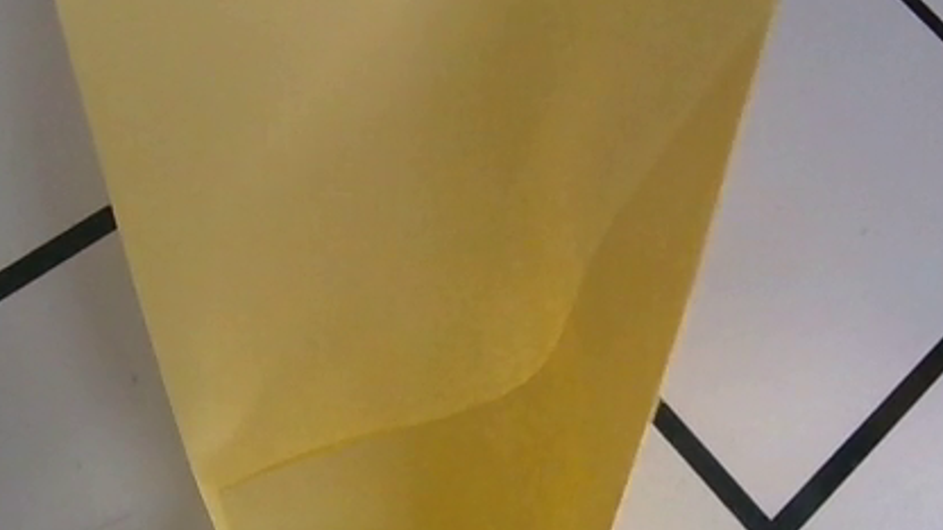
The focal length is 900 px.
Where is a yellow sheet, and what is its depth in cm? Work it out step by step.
Pixel: (413, 50)
Edges: (115, 210), (723, 160)
Size in the image = sqrt((723 - 115)^2 + (210 - 160)^2) = 610 px
Real size: about 9.7 cm
Distance from the camera = focal length * real size / size in the image = 900 * 9.7 / 610 = 14.3 cm
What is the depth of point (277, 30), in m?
0.142
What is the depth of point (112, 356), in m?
0.125
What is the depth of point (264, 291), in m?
0.131
